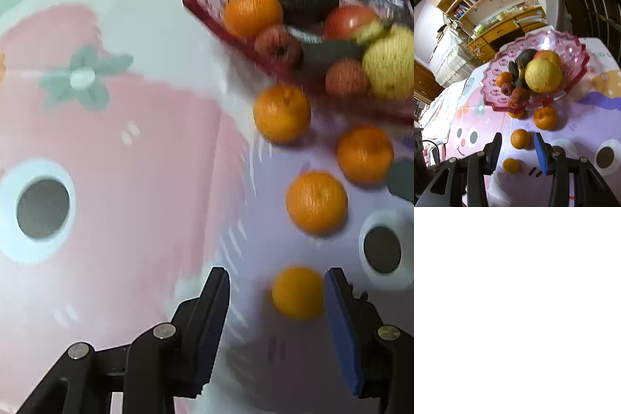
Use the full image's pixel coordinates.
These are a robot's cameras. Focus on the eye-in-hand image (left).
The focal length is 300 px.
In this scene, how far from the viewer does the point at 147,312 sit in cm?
16.3

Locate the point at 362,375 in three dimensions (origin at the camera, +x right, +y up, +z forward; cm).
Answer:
(3.7, -4.4, 5.9)

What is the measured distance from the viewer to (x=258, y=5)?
6.84 inches

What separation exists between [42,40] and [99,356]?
267 mm

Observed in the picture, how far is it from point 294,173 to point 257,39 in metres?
0.101

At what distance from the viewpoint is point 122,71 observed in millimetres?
210

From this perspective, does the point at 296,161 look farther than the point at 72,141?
Yes

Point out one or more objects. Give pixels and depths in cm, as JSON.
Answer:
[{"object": "yellow pear", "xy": [395, 62], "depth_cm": 15.1}, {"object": "round table", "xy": [49, 117], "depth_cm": 19.0}]

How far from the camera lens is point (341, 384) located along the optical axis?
0.160 meters

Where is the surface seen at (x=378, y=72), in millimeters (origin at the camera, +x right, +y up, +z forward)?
(113, 94, 161)

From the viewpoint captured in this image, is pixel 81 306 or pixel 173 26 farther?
pixel 173 26

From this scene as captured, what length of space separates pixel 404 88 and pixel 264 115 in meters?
0.104

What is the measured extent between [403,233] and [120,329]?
0.222 meters

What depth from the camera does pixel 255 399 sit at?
0.153 meters

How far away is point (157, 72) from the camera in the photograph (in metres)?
0.215

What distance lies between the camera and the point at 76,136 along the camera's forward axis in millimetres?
189

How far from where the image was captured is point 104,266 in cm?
16.7
